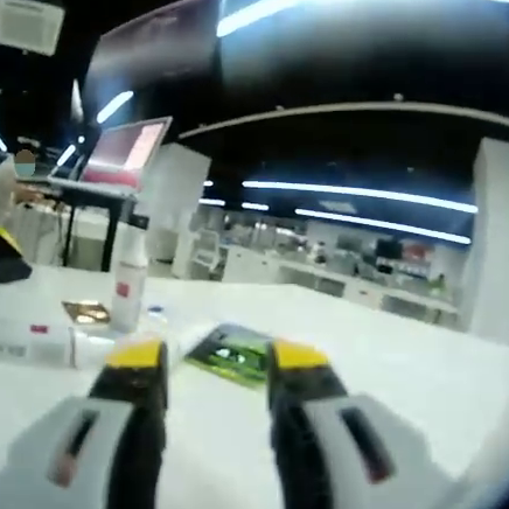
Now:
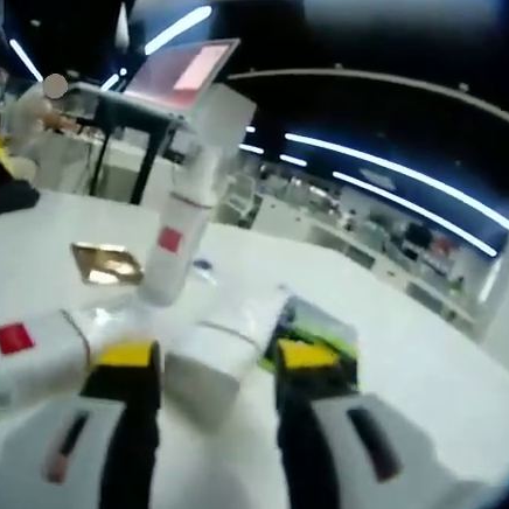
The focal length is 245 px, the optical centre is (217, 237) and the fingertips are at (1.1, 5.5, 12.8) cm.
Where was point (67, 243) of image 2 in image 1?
[59, 301]
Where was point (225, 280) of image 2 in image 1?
[176, 319]
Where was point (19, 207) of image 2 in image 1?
[19, 277]
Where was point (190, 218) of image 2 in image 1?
[133, 276]
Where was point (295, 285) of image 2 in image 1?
[241, 317]
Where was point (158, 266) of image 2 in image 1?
[117, 308]
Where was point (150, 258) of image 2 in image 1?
[112, 304]
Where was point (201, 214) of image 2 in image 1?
[140, 272]
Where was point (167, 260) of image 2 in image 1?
[122, 303]
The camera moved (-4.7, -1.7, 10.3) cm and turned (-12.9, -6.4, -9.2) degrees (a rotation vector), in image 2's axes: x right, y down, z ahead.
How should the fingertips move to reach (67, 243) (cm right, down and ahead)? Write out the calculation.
In image 1: (59, 301)
Lens distortion: too large to triangulate
Estimated depth ≈ 20.7 cm
Right of the camera ≈ -14.7 cm
Down from the camera ≈ 0.6 cm
From the fingertips = (right, down, depth) - fingertips = (-14.7, 0.6, 20.7) - (1.1, 5.5, 12.8) = (-15.8, -4.9, 7.9) cm
Between the fingers? no
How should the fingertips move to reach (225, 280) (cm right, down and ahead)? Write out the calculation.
In image 1: (176, 319)
Lens distortion: too large to triangulate
Estimated depth ≈ 27.5 cm
Right of the camera ≈ 0.9 cm
Down from the camera ≈ 5.0 cm
From the fingertips = (right, down, depth) - fingertips = (0.9, 5.0, 27.5) - (1.1, 5.5, 12.8) = (-0.2, -0.5, 14.7) cm
Between the fingers? no
